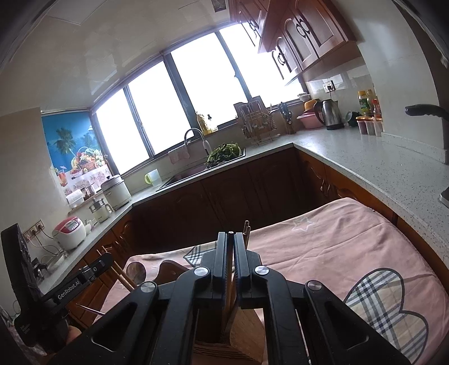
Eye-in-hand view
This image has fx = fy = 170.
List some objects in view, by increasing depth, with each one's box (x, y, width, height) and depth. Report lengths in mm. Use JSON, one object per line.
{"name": "spice jar", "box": [356, 117, 12, 17], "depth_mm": 647}
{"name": "stainless steel electric kettle", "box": [314, 99, 30, 31], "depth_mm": 973}
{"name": "green leafy vegetable", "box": [207, 143, 35, 25], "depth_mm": 1376}
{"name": "white red rice cooker", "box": [101, 175, 30, 35], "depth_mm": 1422}

